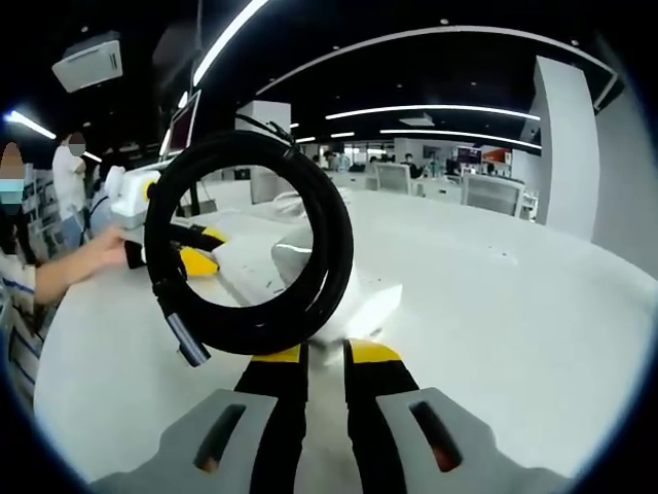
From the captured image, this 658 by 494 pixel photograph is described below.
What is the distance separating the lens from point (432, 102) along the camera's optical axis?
3.501 metres

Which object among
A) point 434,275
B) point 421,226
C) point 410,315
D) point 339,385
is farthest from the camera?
point 421,226

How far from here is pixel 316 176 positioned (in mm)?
88

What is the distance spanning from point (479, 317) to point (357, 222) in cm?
32.5

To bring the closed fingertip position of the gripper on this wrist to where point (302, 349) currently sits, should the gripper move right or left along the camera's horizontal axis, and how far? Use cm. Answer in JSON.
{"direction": "left", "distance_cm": 2.3}

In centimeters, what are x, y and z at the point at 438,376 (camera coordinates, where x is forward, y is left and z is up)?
(10.8, -7.1, -8.3)

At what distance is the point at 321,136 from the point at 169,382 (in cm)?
582.0

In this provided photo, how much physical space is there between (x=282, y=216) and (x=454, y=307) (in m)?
0.414

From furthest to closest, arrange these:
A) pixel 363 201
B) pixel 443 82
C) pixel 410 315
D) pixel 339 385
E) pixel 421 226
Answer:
pixel 443 82 > pixel 363 201 > pixel 421 226 > pixel 410 315 > pixel 339 385

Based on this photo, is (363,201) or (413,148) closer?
(363,201)

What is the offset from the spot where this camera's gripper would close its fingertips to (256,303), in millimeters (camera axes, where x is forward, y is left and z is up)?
(43, 70, 8)

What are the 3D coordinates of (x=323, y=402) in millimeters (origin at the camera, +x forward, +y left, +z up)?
(101, 2, -89)

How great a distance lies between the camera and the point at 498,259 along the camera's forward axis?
262 millimetres

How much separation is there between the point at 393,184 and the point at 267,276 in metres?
2.276

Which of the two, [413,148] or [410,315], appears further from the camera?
[413,148]

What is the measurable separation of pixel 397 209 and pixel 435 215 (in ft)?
0.364

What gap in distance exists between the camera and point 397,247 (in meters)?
0.318

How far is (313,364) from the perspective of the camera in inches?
5.03

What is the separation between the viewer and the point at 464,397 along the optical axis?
0.088 metres

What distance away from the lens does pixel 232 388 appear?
0.103 metres

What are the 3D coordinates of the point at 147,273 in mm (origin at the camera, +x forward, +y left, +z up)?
(229, 254, -38)

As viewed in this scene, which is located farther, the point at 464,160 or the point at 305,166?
the point at 464,160

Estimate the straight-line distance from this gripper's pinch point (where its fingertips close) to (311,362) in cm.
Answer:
3.1

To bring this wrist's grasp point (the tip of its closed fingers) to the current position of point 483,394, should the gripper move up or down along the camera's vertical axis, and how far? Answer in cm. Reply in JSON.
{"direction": "down", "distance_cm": 3.7}

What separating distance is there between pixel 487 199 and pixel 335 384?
1474 millimetres

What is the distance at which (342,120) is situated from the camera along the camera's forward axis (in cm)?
484.2

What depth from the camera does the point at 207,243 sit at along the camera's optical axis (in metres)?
0.257
